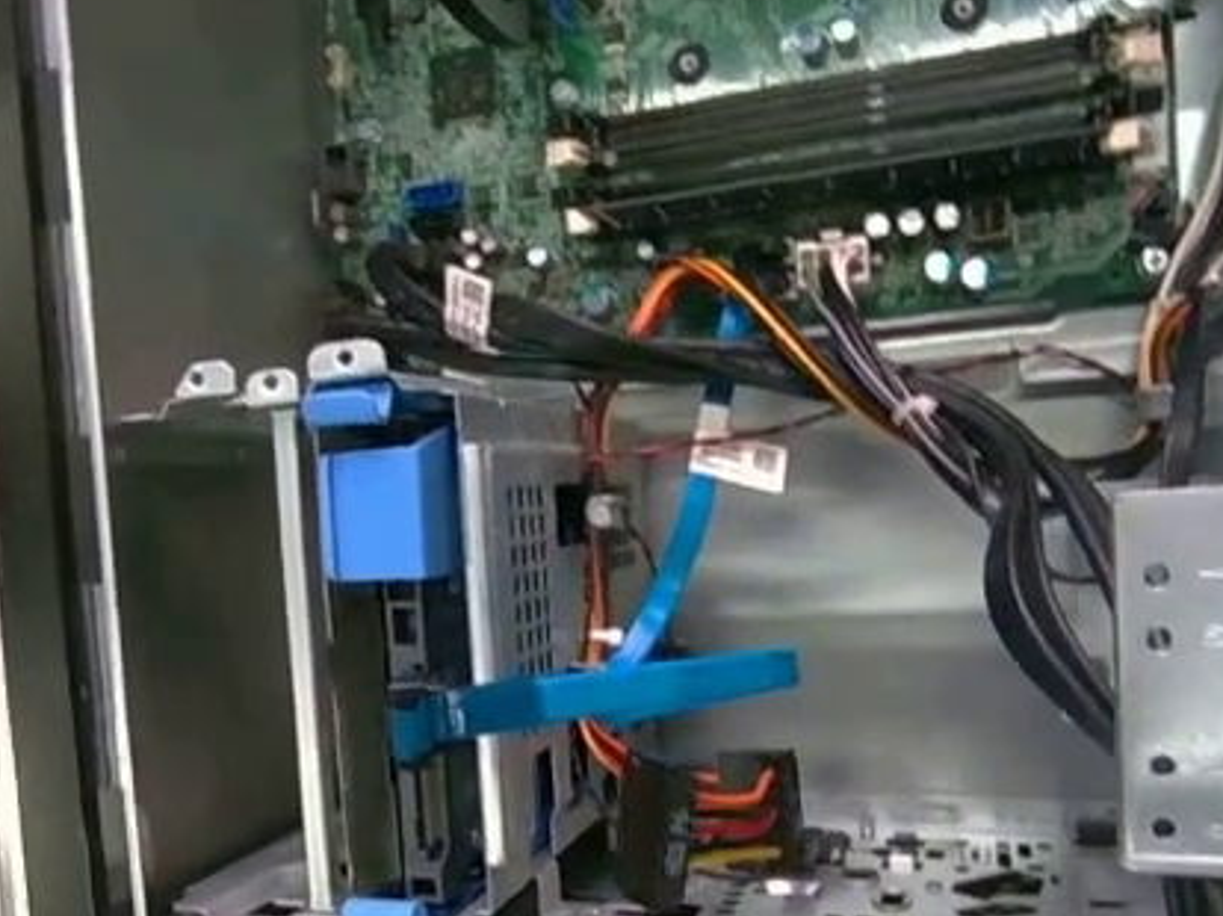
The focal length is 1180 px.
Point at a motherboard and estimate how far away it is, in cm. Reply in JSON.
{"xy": [875, 66], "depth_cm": 32.1}
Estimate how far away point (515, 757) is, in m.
0.258
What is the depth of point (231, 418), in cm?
26.2
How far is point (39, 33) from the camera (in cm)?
24.7
